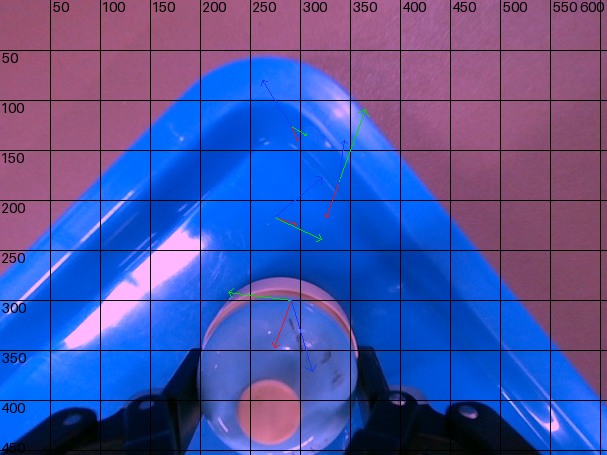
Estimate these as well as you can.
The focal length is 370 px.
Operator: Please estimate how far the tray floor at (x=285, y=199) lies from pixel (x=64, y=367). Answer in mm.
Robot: 129 mm
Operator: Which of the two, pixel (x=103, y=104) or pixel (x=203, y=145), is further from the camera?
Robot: pixel (x=103, y=104)
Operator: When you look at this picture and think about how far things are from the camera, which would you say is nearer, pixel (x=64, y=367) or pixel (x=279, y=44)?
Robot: pixel (x=279, y=44)
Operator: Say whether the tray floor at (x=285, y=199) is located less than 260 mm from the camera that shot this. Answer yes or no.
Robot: yes
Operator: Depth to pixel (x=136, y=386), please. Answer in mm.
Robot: 167 mm
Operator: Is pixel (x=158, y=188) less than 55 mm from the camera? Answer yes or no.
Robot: no
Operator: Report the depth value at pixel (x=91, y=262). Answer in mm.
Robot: 135 mm
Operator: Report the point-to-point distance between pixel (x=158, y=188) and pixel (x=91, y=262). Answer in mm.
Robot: 41 mm
